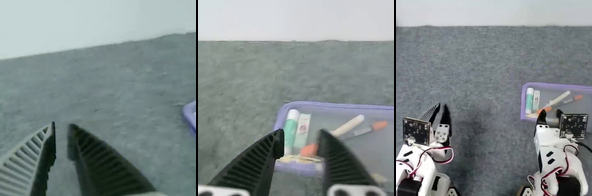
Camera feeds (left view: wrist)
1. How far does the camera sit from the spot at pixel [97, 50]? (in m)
The depth is 0.508 m.
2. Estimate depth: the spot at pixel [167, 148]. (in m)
Around 0.322 m.
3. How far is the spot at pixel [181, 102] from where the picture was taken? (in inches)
15.3 in.
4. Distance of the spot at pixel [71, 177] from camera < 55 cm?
Yep
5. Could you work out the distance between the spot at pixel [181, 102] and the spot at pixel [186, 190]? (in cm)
Roughly 14.8 cm.
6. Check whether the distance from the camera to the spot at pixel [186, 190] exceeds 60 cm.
Nope
